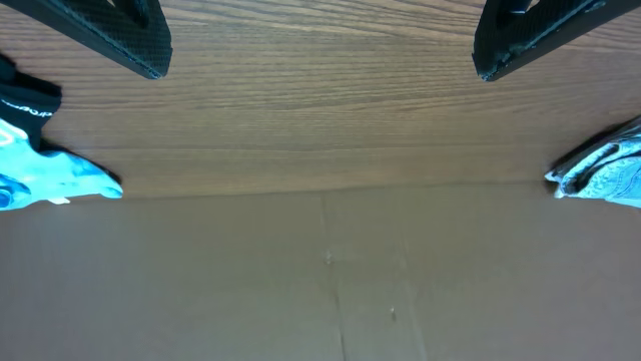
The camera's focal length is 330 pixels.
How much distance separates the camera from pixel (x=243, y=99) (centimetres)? 38.3 centimetres
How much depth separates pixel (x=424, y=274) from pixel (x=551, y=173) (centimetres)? 9.5 centimetres
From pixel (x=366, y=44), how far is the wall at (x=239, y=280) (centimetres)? 42.6 centimetres
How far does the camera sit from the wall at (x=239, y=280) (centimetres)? 55.8 centimetres
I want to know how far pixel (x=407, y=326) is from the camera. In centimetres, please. 57.8 centimetres
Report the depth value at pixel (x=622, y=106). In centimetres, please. 51.5 centimetres
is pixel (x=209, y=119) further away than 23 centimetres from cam yes
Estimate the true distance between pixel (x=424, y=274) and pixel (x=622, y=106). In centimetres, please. 42.7 centimetres
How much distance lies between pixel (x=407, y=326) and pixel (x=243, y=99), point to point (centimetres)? 47.2 centimetres
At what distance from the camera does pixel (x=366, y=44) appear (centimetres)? 33.2 centimetres
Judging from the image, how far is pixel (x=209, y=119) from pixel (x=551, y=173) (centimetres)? 72.7 centimetres
